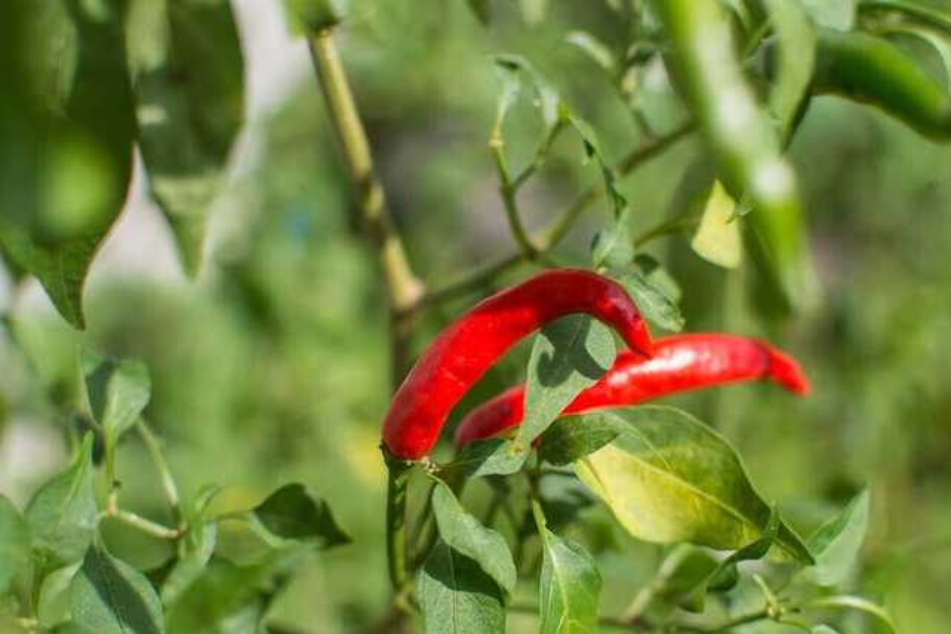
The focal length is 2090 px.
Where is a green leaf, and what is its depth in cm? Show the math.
Position in the image: (679, 483)
Edges: (569, 418), (809, 554)
Span in the image = √((809 - 569)² + (554 - 418)²) = 276 px
Real span ≈ 5.4 cm
Distance = focal length × real span / span in the image = 2090 × 5.4 / 276 = 40.9 cm
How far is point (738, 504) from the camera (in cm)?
40.2
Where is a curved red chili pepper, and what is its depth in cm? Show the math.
Position in the image: (652, 378)
Edges: (459, 422), (785, 354)
Span in the image = √((785 - 459)² + (422 - 354)²) = 333 px
Real span ≈ 6.8 cm
Distance = focal length × real span / span in the image = 2090 × 6.8 / 333 = 42.7 cm
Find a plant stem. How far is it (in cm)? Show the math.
Position in the image: (162, 470)
Edges: (141, 419), (182, 525)
Span in the image = √((182 - 141)² + (525 - 419)²) = 114 px
Real span ≈ 2.4 cm
Distance = focal length × real span / span in the image = 2090 × 2.4 / 114 = 44.0 cm
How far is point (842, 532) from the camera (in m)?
0.43
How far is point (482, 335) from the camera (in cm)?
40.1
